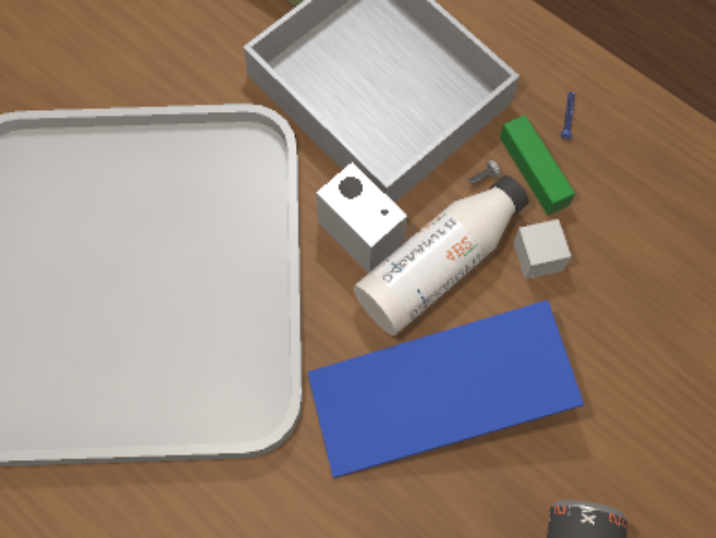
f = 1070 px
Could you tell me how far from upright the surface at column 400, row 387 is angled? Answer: ~79°
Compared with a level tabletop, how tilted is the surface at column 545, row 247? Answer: ~0°
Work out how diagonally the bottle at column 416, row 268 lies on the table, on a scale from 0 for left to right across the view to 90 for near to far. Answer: ~42°
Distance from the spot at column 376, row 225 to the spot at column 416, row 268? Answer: ~4.4 centimeters
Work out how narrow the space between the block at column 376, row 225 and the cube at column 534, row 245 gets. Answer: ~8.8 centimeters
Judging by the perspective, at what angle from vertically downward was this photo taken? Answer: ~20°
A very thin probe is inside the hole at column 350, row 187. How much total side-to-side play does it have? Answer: ~1.9 centimeters
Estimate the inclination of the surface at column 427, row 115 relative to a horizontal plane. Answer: ~0°
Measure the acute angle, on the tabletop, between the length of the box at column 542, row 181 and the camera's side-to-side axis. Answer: ~64°
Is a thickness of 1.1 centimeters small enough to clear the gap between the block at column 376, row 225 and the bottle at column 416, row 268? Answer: no
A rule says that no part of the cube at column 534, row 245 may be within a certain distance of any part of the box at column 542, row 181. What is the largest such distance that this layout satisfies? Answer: ~1.6 centimeters
